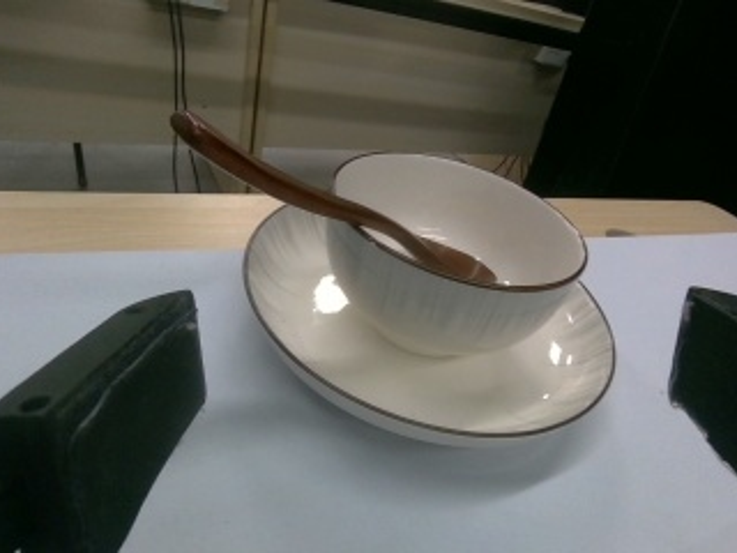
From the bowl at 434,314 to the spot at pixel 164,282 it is 13.8 centimeters.
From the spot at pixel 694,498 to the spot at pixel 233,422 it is 19.7 centimeters.
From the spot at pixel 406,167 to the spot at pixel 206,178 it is 144.1 centimeters.
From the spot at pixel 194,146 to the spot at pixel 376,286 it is 8.6 centimeters.
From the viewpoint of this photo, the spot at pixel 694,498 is 20.9 centimeters away.
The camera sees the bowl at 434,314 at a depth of 18.2 centimeters.
